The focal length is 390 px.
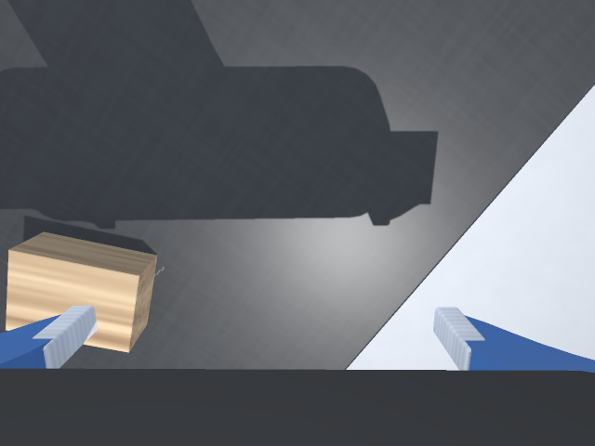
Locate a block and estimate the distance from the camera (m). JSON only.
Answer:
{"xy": [81, 280], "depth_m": 0.155}

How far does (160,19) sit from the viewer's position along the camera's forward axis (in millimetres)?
151

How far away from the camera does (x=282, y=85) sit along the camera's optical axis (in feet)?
0.522

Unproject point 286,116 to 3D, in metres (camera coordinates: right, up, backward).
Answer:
(-0.004, 0.044, -0.163)

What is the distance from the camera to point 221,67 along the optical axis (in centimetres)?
15.7

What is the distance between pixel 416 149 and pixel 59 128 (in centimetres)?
15.0

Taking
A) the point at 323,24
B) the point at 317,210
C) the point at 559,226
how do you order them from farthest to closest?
the point at 559,226, the point at 317,210, the point at 323,24

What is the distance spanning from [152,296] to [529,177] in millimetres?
1002

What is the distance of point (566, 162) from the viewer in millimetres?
940

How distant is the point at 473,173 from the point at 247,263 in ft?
0.357

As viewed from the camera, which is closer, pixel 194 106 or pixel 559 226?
pixel 194 106

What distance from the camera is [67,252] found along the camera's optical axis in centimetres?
16.0

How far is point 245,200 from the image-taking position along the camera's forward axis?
6.78 inches

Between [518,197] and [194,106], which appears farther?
[518,197]

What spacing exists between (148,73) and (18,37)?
50 mm

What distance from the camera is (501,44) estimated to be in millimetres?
157

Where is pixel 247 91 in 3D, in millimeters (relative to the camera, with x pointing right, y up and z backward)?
(-20, 54, -160)

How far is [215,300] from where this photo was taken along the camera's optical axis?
18.5 cm
